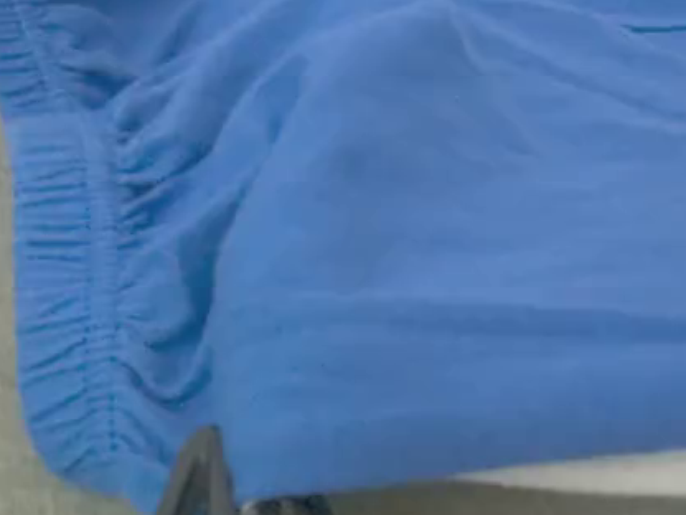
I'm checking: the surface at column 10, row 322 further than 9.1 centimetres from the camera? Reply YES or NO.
YES
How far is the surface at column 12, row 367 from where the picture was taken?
About 13.7 centimetres
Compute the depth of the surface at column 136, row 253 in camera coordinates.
About 14.8 centimetres
